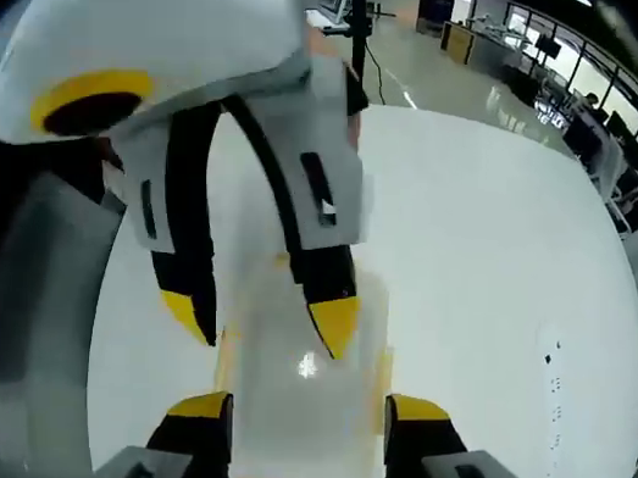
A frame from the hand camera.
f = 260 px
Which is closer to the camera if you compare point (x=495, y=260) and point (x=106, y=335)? Point (x=106, y=335) is closer.
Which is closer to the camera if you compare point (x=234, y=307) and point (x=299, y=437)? Point (x=299, y=437) is closer.
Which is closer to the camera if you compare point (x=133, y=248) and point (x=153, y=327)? Point (x=153, y=327) is closer.
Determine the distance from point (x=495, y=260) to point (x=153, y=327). Approximately 42.6 centimeters.
